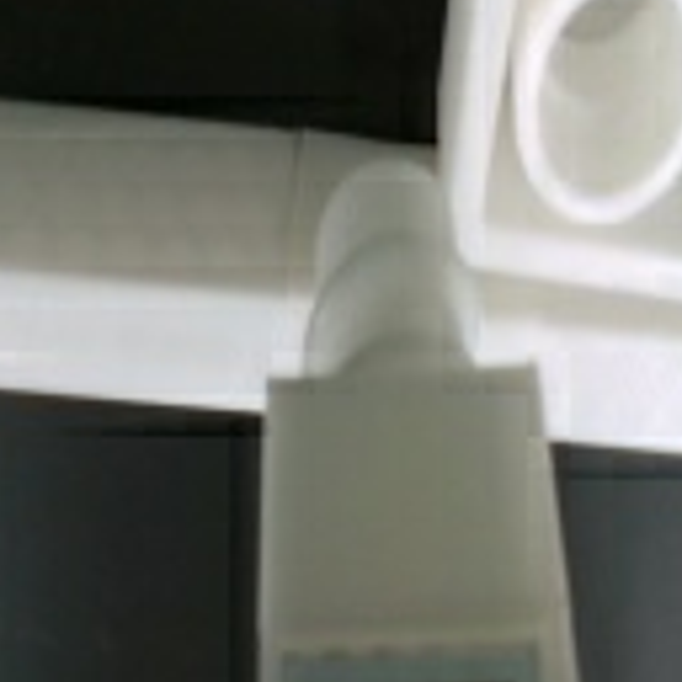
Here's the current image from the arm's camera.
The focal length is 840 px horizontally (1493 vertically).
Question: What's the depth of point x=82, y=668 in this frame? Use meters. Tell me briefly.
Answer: Point x=82, y=668 has a depth from the camera of 0.297 m.

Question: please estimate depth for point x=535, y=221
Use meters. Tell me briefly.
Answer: Measured from the camera, point x=535, y=221 is 0.161 m away.

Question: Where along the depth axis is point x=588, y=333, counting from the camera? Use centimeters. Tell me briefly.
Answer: Point x=588, y=333 lies at roughly 17.0 cm from the camera.

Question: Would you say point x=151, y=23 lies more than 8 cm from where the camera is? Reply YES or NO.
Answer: YES

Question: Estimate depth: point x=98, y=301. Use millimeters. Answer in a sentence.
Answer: In this image, the depth of point x=98, y=301 is roughly 175 mm.

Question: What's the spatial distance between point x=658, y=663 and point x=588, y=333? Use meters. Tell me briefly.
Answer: The estimated distance from point x=588, y=333 to point x=658, y=663 is 0.131 m.

